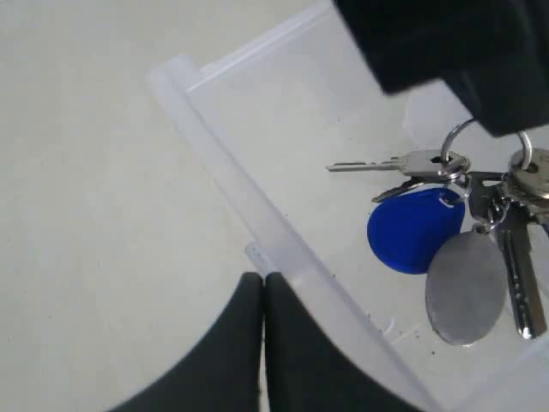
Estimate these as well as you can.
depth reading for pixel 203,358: 2.9in.
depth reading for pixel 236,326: 3.4in.
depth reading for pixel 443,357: 11.0in.
